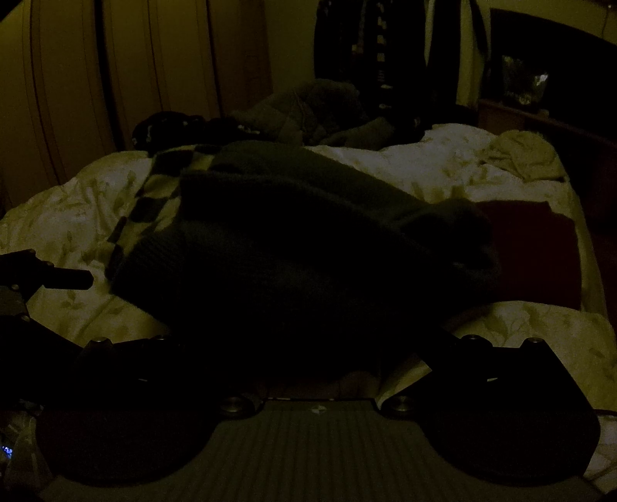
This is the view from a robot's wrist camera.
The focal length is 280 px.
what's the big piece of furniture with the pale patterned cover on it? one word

bed

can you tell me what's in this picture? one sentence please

a dimly lit bedroom seen past a gripper, with a pile of clothes and cloths spread over a bed with a pale patterned cover.

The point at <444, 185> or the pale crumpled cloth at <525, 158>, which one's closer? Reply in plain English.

Closer: the point at <444, 185>

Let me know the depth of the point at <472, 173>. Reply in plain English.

Estimated at 60.5 cm.

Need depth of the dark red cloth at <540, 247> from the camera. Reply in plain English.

Somewhere near 32.8 cm.

